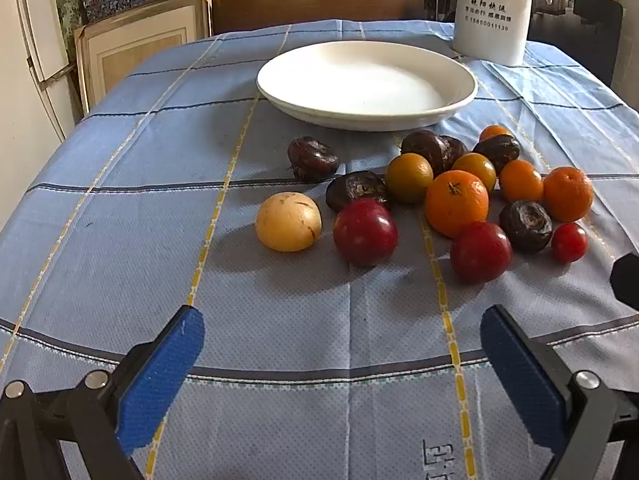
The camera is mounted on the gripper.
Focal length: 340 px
Input: Real-world size check: is the red cherry tomato seen at (570, 241) or the pale yellow fruit seen at (289, 221) larger?
Output: the pale yellow fruit
Input: compared to the white thermos jug, is the red cherry tomato seen at (570, 241) closer to or farther from the camera?
Output: closer
Input: vertically in the picture, does the white plate seen at (360, 85) go down or up to reach the dark fruit seen at (524, 221)?
Output: down
Input: Would a person carrying the white plate seen at (360, 85) over to the dark fruit seen at (524, 221) have to move it toward the right or the left side of the photo?
Output: right
Input: The red cherry tomato seen at (570, 241) is the target. Which way does the white plate seen at (360, 85) have to move in the image to reach it, right or left?
Output: right
Input: Does the red cherry tomato seen at (570, 241) lie farther from the camera than the white plate seen at (360, 85), or closer to it?
Output: closer
